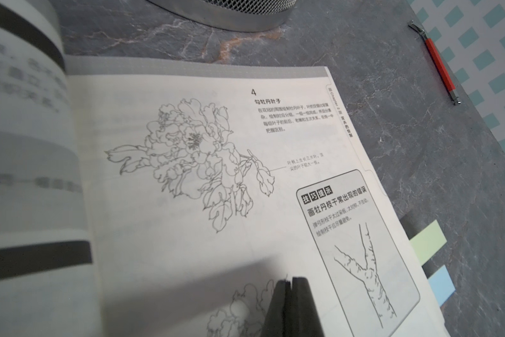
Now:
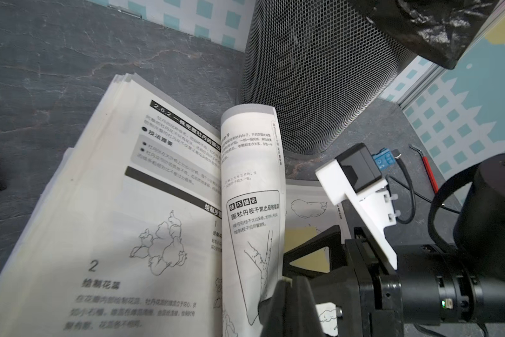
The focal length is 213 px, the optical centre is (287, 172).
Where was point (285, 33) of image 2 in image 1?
out of view
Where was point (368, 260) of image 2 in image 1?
moved
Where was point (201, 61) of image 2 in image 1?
out of view
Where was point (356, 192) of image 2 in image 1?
moved
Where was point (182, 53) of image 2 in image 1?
out of view
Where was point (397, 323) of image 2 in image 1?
moved
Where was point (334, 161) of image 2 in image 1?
moved
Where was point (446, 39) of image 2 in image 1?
out of view
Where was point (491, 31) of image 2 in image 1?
out of view
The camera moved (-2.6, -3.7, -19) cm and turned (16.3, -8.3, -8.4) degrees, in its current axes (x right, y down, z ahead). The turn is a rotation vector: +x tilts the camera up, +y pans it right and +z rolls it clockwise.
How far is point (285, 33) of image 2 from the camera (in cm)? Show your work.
In image 1: out of view, so can't triangulate
Depth ≈ 25.4 cm
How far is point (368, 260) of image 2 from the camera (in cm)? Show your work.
In image 1: it moved, so can't triangulate
Depth ≈ 16.5 cm
